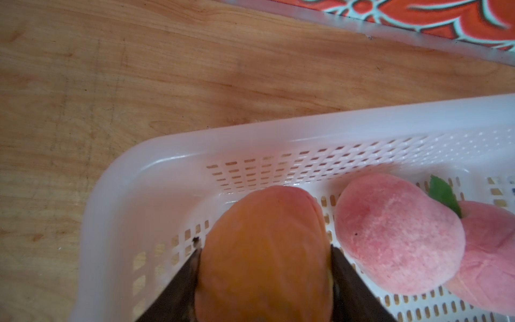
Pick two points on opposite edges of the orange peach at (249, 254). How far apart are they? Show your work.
Real size ≈ 5.9 cm
Edge pixels: (201, 254), (330, 254)
Size in pixels = 330 − 201 = 129 px
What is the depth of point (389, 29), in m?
0.233
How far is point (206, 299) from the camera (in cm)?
7.1
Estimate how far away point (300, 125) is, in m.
0.088
